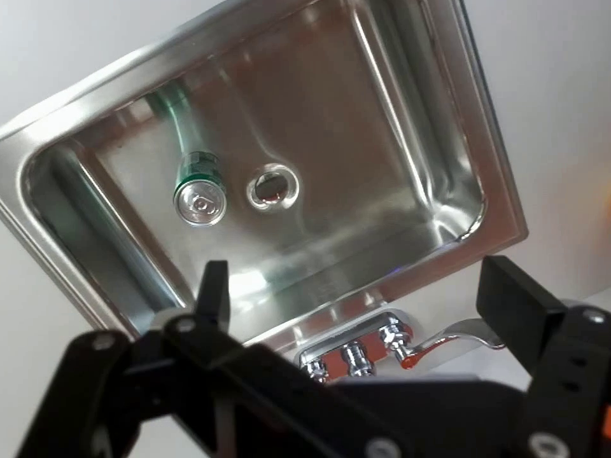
The distance between the lens and the can @ (x=201, y=202) is 48.3 cm.
The true width of the can @ (x=201, y=202) is 5.0 cm.
